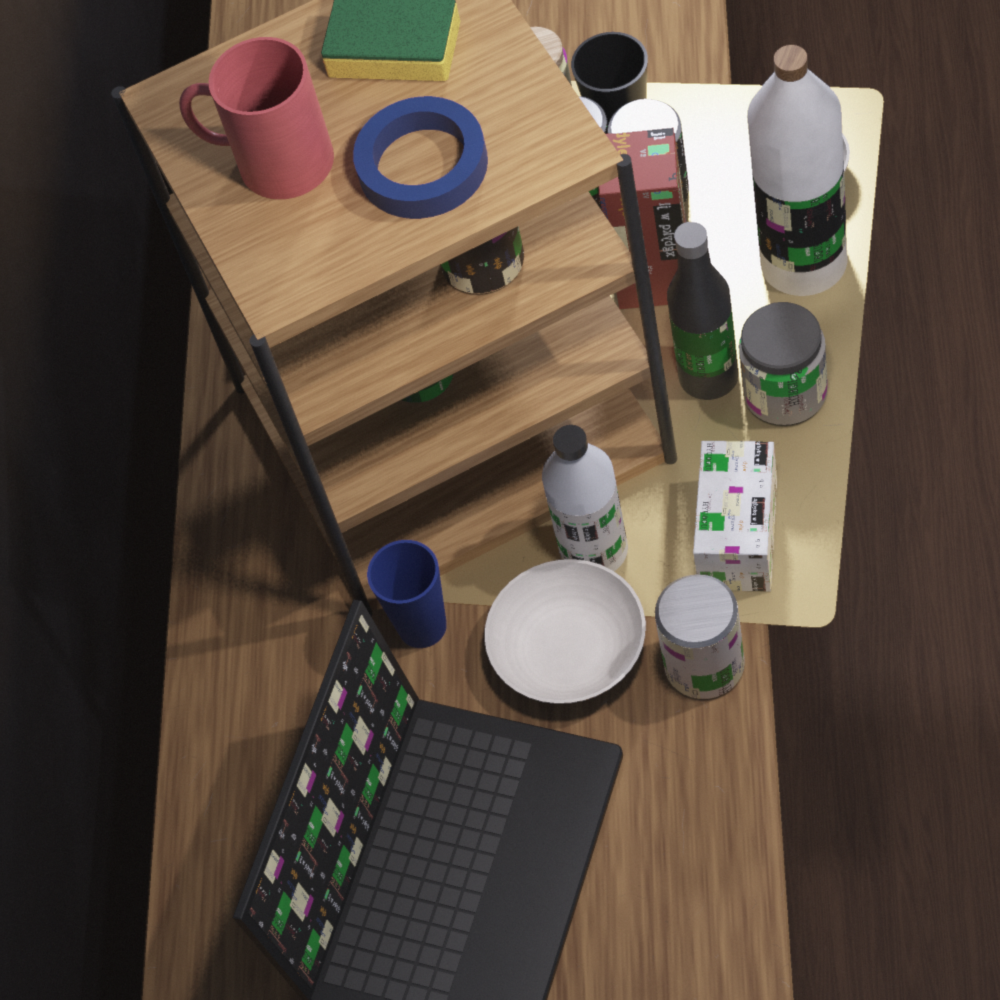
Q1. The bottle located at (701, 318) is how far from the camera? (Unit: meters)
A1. ~2.37 m

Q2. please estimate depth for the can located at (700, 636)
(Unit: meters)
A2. ~2.23 m

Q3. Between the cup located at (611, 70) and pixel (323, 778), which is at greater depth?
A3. the cup located at (611, 70)

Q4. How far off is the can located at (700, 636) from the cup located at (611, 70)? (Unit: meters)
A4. ~0.70 m

